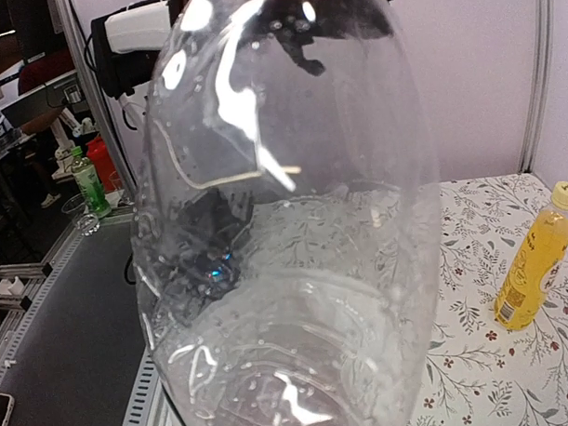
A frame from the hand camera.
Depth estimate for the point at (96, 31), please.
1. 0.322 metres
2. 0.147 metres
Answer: 1
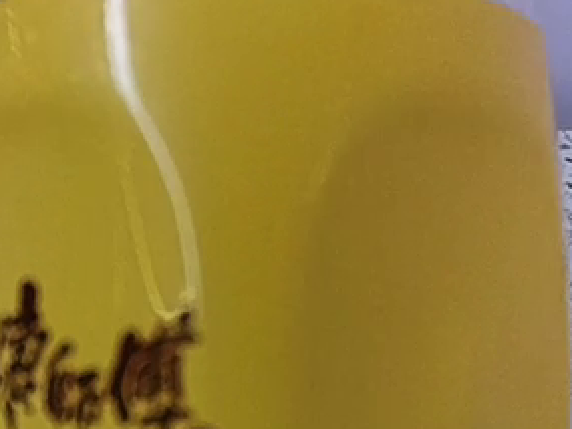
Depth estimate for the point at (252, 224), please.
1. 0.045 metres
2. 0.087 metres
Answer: 1
